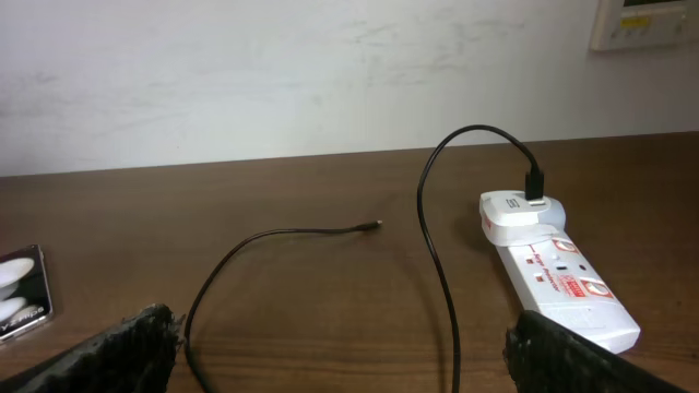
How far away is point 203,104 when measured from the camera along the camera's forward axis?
608mm

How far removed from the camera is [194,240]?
0.446 meters

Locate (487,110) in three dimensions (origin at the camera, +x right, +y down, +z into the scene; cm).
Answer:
(23.6, -14.1, 58.9)

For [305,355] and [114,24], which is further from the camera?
[114,24]

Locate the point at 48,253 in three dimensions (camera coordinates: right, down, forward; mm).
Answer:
(-383, 75, 451)

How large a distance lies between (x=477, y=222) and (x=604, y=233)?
0.427 feet

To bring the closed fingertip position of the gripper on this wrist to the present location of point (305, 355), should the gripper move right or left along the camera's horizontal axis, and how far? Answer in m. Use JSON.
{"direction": "left", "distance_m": 0.033}

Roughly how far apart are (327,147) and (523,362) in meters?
0.568

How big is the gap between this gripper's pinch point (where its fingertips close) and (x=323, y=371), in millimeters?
206

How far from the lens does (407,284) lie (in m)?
0.345

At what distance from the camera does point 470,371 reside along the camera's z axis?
26.1 centimetres

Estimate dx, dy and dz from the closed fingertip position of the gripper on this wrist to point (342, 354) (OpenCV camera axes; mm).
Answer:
(-3, 93, 190)

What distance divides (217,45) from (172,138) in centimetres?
19.4

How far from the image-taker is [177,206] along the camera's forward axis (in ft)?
1.725

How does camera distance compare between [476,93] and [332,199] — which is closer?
[332,199]

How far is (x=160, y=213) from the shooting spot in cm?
51.4

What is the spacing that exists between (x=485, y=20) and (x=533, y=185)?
0.315m

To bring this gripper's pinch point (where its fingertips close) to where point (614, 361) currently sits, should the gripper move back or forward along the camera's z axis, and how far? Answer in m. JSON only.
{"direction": "back", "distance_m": 0.030}

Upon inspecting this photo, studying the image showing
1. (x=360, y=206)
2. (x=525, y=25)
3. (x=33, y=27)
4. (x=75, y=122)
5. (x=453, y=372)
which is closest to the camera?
(x=453, y=372)

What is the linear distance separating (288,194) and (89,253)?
0.867ft

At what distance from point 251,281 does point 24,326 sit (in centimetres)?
21.7

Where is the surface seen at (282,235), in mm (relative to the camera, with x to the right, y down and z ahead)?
(-79, 49, 438)

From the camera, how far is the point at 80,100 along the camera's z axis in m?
0.616

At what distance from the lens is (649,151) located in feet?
1.768

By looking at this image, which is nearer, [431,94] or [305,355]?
[305,355]

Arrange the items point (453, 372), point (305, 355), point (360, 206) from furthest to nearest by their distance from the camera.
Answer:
point (360, 206) → point (305, 355) → point (453, 372)

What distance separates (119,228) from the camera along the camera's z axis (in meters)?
0.488
